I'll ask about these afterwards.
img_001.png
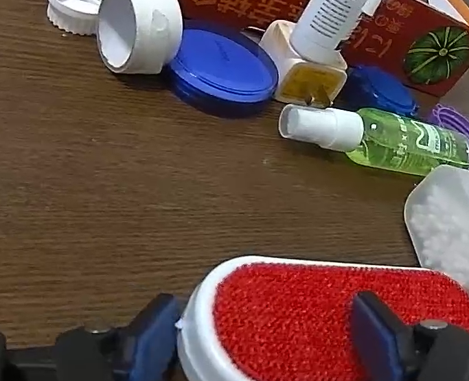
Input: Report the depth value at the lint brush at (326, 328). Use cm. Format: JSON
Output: {"estimate_cm": 15.0}
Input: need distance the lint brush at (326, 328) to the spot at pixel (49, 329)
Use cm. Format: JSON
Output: {"estimate_cm": 8.6}
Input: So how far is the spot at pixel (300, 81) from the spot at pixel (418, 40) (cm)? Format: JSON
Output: {"estimate_cm": 13.1}
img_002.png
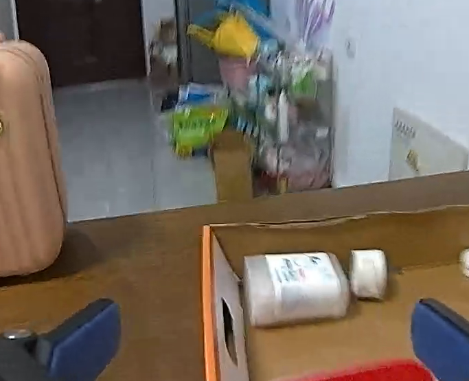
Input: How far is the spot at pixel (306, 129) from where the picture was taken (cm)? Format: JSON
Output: {"estimate_cm": 219.2}
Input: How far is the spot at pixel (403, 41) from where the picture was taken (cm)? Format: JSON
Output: {"estimate_cm": 148.9}
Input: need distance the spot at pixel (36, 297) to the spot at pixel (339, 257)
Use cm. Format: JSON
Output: {"estimate_cm": 30.5}
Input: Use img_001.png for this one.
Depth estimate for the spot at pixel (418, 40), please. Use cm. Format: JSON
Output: {"estimate_cm": 34.8}
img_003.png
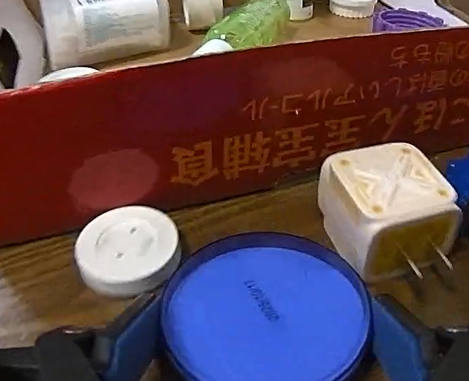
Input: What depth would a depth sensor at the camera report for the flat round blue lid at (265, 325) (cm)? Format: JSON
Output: {"estimate_cm": 14.4}
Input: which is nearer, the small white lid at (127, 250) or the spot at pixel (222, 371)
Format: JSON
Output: {"estimate": "spot at pixel (222, 371)"}
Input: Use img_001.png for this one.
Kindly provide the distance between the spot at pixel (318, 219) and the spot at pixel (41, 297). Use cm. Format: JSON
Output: {"estimate_cm": 13.2}
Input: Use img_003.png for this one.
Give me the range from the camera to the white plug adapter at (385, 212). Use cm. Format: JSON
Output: {"estimate_cm": 16.4}
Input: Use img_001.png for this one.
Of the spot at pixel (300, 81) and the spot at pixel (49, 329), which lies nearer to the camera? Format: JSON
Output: {"estimate": "spot at pixel (49, 329)"}
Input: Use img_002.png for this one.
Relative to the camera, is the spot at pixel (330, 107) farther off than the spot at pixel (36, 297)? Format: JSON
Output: {"estimate": true}
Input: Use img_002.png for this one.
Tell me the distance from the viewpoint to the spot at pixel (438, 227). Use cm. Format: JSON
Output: {"estimate_cm": 47.8}
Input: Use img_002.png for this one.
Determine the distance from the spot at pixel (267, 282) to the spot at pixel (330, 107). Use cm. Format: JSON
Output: {"estimate_cm": 183.1}
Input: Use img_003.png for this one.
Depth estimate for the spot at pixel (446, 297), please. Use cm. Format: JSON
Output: {"estimate_cm": 17.5}
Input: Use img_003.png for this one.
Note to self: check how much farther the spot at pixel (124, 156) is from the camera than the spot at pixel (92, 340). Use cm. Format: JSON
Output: {"estimate_cm": 8.4}
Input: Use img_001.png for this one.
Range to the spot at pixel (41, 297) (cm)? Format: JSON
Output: {"estimate_cm": 15.6}
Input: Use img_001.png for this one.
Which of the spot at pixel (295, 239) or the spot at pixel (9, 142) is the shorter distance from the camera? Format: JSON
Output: {"estimate": "spot at pixel (9, 142)"}
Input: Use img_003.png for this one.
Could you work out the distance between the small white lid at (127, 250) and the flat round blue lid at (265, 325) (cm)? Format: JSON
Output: {"estimate_cm": 6.7}
